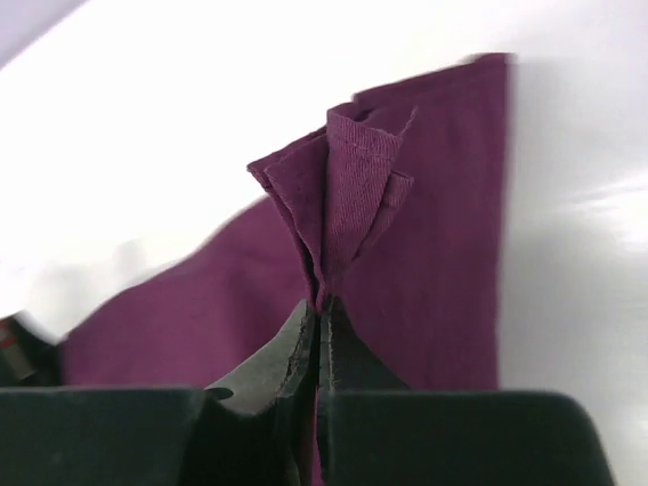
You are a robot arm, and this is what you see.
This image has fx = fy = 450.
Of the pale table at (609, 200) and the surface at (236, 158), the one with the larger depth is the surface at (236, 158).
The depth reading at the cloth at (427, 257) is 24.3 cm.
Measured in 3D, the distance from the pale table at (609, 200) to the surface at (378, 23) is 18.4 cm.
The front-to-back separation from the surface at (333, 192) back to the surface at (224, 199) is 25.0 cm.
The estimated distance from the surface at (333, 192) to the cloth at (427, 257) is 13.1 cm.
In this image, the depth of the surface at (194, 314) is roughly 35.4 cm.
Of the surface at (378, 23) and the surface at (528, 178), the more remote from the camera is the surface at (378, 23).
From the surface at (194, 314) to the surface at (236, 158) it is 12.9 cm.
